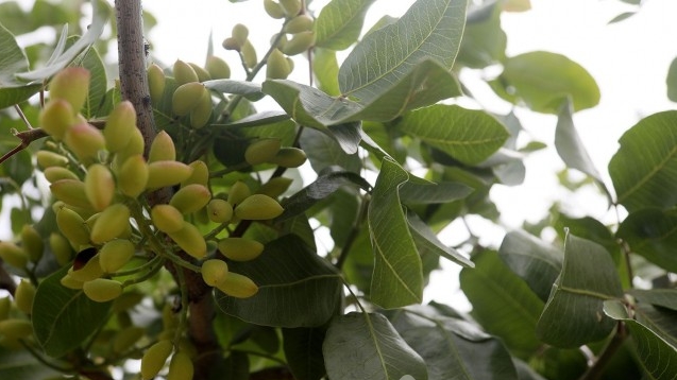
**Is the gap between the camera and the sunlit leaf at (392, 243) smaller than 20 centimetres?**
No

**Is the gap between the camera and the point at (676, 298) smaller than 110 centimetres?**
Yes

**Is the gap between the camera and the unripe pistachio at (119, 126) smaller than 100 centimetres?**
Yes

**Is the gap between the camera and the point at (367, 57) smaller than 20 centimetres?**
No

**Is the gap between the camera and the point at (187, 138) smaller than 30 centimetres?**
No

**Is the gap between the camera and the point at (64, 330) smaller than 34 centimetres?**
No

